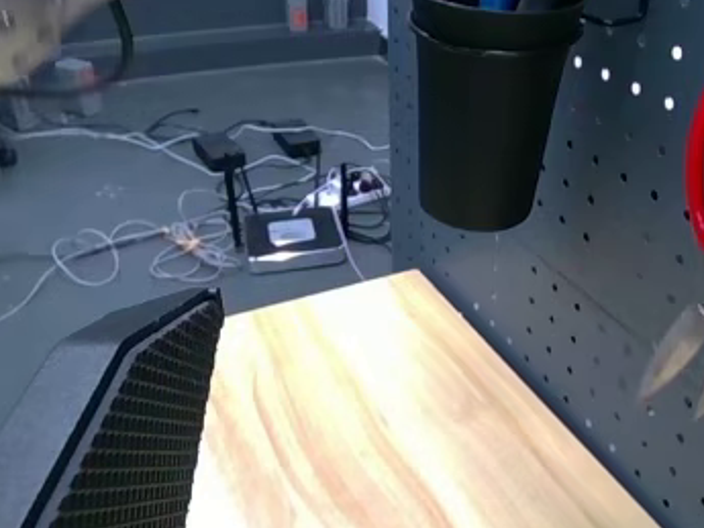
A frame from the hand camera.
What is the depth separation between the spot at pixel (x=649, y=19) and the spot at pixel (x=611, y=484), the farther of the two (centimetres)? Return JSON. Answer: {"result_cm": 12.4}
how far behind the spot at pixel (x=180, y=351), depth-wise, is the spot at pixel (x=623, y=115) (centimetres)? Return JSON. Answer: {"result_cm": 27.7}
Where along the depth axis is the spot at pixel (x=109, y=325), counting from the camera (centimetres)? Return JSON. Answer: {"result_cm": 8.7}
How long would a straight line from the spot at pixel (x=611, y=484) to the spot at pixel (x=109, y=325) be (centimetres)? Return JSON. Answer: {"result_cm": 42.9}
